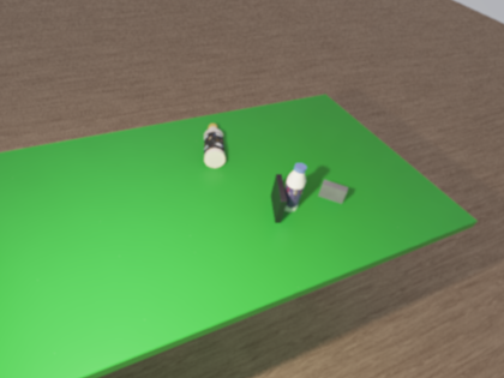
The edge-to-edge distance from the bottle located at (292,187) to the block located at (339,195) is 0.08 metres.
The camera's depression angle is 41°.
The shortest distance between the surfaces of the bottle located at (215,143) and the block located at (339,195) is 0.29 metres.
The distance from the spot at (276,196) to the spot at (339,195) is 0.20 metres.
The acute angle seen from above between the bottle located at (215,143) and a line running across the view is 84°.
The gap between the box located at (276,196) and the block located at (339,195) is 0.13 metres.
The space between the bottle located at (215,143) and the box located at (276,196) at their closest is 0.17 metres.
